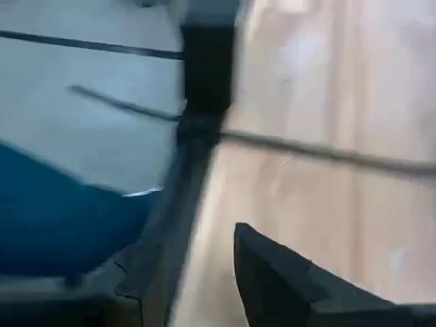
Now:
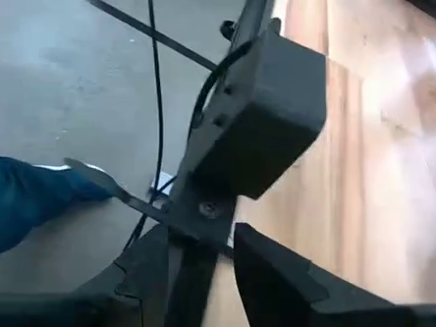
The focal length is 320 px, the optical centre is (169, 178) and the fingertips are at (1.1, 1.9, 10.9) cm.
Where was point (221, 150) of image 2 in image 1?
[190, 72]
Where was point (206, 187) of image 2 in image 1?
[192, 111]
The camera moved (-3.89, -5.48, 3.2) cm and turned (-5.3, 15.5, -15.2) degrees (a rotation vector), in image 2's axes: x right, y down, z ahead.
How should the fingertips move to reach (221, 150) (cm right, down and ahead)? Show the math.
In image 1: (190, 72)
Lens distortion: small
Without the rotation = (190, 72) rotated by (5.3, -15.5, 15.2) degrees = (135, 35)
Disparity in y = 35 - 150 = -115 px
Pixels from centre = 35 - 178 = -143 px
Depth = (focal length × move down - pixels from centre × move ahead) / disparity = (320 × (-5.48) - (-143) × 3.2) / (-115) = (-1753.6 - (-457.6)) / (-115) = -1296 / (-115) = 11.3 cm
Right of the camera = (x - centre x) × depth / focal length = (221 - 169) × 11.3 / 320 = 1.8 cm
Down from the camera = (y - centre y) × depth / focal length = (150 - 178) × 11.3 / 320 = -1.0 cm
From the fingertips = (right, down, depth) - fingertips = (1.8, -1.0, 11.3) - (1.1, 1.9, 10.9) = (0.7, -2.9, 0.4) cm
Is that point where the fingertips would close? no
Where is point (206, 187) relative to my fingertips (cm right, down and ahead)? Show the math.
In image 1: (192, 111)
Lens distortion: small
Without the rotation = (192, 111) rotated by (5.3, -15.5, 15.2) degrees = (127, 76)
Disparity in y = 76 - 187 = -111 px
Pixels from centre = 76 - 178 = -102 px
Depth = (focal length × move down - pixels from centre × move ahead) / disparity = (320 × (-5.48) - (-102) × 3.2) / (-111) = (-1753.6 - (-326.4)) / (-111) = -1427.2 / (-111) = 12.9 cm
Right of the camera = (x - centre x) × depth / focal length = (206 - 169) × 12.9 / 320 = 1.5 cm
Down from the camera = (y - centre y) × depth / focal length = (187 - 178) × 12.9 / 320 = 0.4 cm
From the fingertips = (right, down, depth) - fingertips = (1.5, 0.4, 12.9) - (1.1, 1.9, 10.9) = (0.4, -1.5, 2.0) cm
Is that point where the fingertips would close? no
